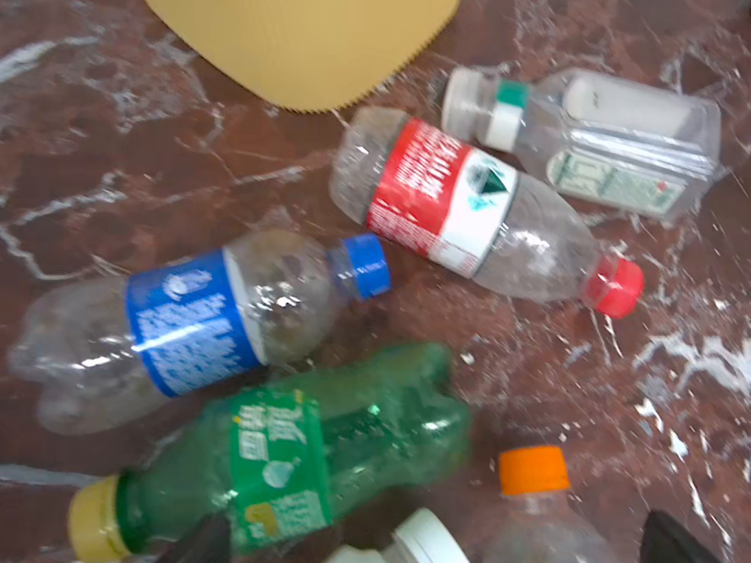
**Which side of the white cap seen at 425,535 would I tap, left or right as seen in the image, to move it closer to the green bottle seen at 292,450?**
right

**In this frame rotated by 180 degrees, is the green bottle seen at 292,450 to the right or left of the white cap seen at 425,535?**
right

